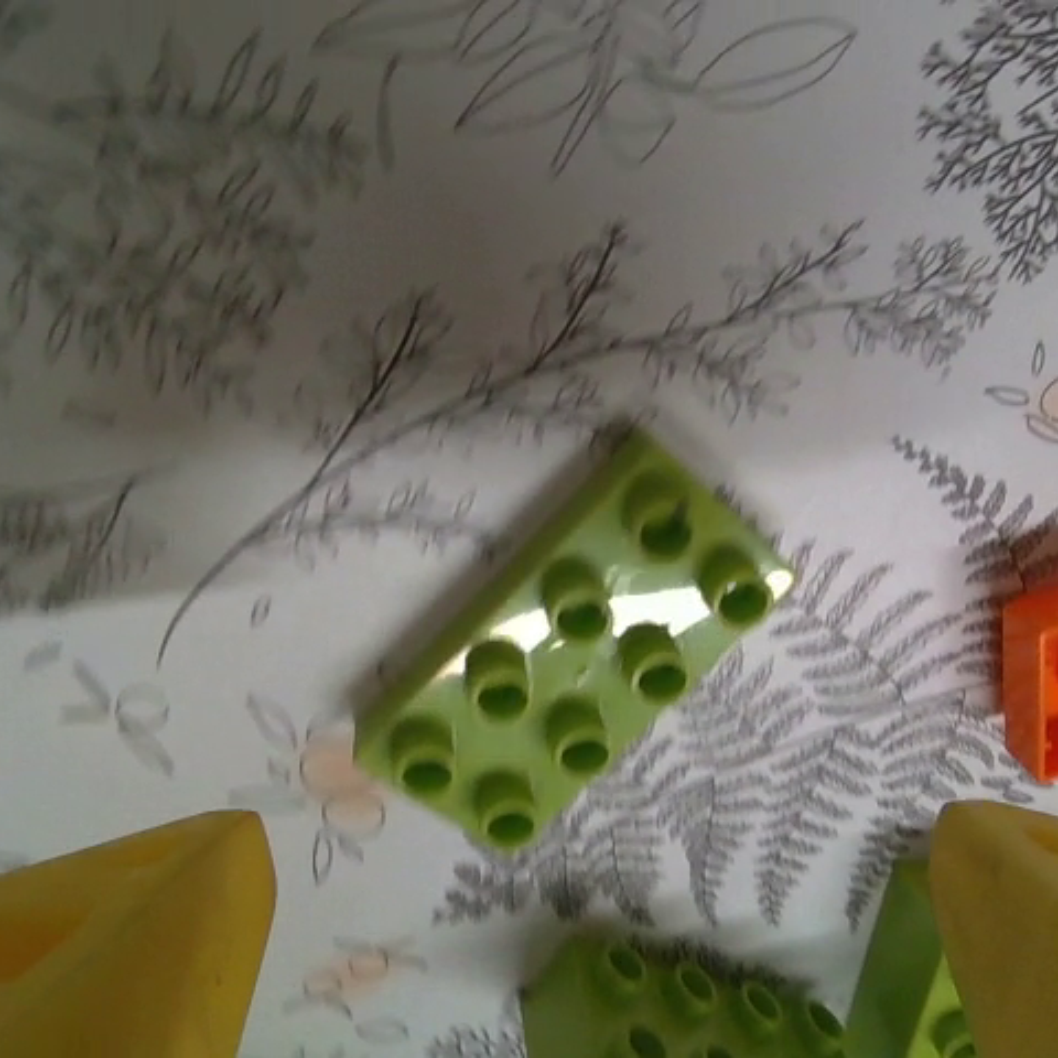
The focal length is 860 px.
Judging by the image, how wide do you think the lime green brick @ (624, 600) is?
0.03 m
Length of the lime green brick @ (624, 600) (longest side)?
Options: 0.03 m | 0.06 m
0.06 m
